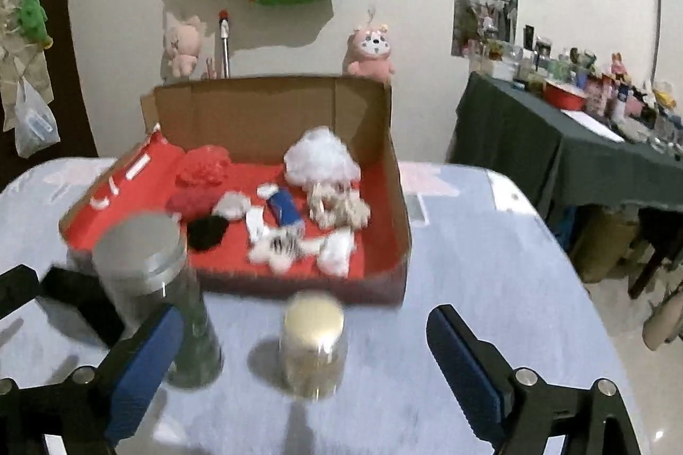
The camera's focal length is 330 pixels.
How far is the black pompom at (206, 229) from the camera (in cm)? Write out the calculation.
Real span ~ 3.5 cm
Endpoints: (203, 216), (212, 248)
Apparent span = sqrt((212 - 203)**2 + (248 - 216)**2) = 33 px
Depth = focal length * real span / apparent span = 330 * 3.5 / 33 = 35.0 cm
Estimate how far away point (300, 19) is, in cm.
110.6
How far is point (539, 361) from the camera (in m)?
0.209
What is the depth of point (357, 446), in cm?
17.8
